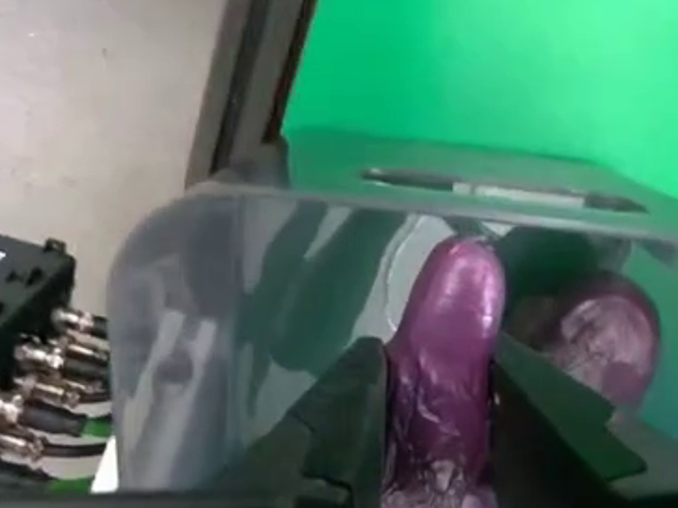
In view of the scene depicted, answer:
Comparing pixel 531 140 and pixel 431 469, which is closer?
pixel 431 469

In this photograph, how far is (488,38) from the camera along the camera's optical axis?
0.550ft

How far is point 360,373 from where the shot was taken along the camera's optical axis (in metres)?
0.09

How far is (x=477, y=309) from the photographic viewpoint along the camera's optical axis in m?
0.09

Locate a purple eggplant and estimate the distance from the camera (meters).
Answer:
(442, 393), 0.088 meters

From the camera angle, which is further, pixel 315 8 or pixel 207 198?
pixel 315 8

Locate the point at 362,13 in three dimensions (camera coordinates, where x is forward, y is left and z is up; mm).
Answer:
(166, -7, 66)

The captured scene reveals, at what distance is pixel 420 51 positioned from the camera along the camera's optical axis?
0.17 meters

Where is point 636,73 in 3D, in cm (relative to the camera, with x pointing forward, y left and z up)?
(17.0, -8.5, 5.2)

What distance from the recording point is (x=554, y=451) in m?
0.07

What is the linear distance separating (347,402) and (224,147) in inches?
4.79

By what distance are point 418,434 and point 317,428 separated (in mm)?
25

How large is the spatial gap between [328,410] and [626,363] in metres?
0.09

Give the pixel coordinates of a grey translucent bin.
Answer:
(181, 339)

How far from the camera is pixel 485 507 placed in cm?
9.1

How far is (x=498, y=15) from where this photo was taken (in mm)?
165

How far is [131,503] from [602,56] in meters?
0.17

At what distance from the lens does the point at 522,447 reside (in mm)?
77

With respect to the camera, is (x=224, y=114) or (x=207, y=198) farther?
(x=224, y=114)
